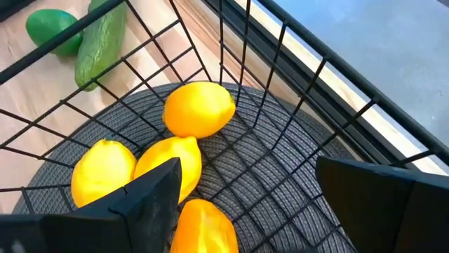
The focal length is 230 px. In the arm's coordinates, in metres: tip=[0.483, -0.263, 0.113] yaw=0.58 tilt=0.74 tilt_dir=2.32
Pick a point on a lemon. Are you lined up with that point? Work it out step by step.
Lemon: at (200, 105)
Where the gripper would land if lowered straight down: (258, 189)
Error right in the image ≈ -0.045 m
Error up in the image ≈ 0.066 m
Image right, in the arm's axes = (cos(yaw), sin(yaw)) = (cos(0.58), sin(0.58)) = (0.836, 0.548)
Image up, in the arm's axes = (-sin(yaw), cos(yaw)) = (-0.548, 0.836)
Move = error right × image right + error up × image up = -0.045 × (0.836, 0.548) + 0.066 × (-0.548, 0.836) = (-0.074, 0.031) m
Target = tip + move = (0.483, -0.263) + (-0.074, 0.031) = (0.409, -0.232) m
Distance to move = √((-0.074)² + 0.031²) = 0.080 m
Lined up (within 0.02 m)? 0.080 ≥ 0.02, so no
